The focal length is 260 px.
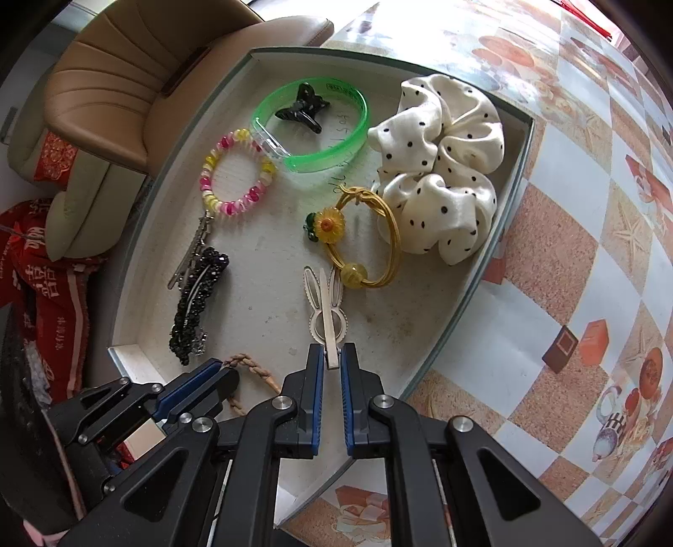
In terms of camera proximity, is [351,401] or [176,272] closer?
[351,401]

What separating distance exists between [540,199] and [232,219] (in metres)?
0.20

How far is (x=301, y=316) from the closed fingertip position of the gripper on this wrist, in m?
0.03

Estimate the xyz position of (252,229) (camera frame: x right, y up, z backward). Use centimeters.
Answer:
(-4.9, 3.6, -15.7)

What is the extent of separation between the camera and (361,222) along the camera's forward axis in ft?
0.45

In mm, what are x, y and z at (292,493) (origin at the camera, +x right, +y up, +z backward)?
(-28, -155, -147)

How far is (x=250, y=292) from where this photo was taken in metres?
0.16

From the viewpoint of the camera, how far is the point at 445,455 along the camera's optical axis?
0.06 m

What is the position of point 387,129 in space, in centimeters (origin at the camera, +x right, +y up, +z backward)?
(2.5, 6.9, -9.7)

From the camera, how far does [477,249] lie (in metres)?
0.10

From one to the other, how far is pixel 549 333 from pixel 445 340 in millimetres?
79

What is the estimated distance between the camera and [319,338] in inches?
5.15

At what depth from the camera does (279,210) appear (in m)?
0.15

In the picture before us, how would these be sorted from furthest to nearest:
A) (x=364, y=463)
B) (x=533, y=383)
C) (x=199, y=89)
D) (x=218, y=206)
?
1. (x=199, y=89)
2. (x=218, y=206)
3. (x=364, y=463)
4. (x=533, y=383)

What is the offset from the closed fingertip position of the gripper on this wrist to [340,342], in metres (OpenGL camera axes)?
(0.004, 0.008, -0.001)

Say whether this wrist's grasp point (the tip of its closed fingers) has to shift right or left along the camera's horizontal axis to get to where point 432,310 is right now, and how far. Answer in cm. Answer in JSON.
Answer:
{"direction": "right", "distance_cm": 5.2}

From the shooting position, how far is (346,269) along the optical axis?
0.431 ft

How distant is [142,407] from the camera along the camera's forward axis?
112 millimetres

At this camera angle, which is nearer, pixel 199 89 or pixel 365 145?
pixel 365 145

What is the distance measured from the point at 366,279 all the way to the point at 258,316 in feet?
0.23

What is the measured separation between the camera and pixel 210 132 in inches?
6.37

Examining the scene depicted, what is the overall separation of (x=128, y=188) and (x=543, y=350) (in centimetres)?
136.4

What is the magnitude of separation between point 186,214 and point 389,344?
17.8 cm

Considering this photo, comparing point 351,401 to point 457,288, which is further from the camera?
point 457,288

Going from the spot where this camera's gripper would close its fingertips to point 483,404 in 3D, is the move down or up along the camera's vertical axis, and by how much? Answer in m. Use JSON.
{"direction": "down", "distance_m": 0.031}

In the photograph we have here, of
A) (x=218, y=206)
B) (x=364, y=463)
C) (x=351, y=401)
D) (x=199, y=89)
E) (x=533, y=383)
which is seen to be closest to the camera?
(x=351, y=401)

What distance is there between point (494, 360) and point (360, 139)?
14.5 centimetres
